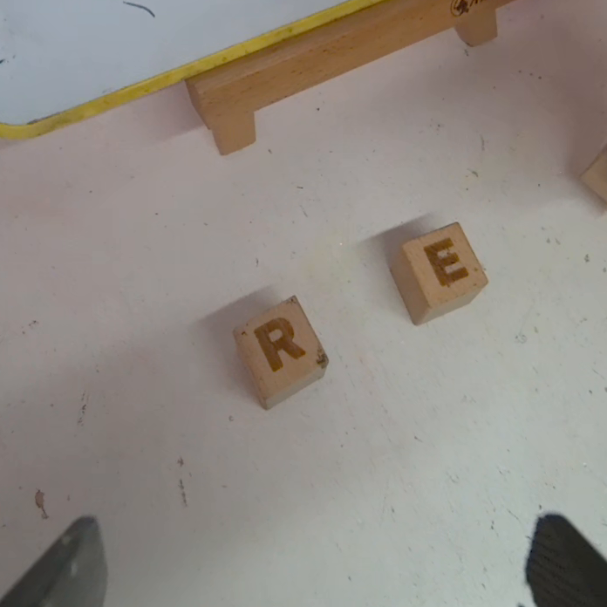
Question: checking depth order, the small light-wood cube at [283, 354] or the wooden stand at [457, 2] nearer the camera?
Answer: The small light-wood cube.

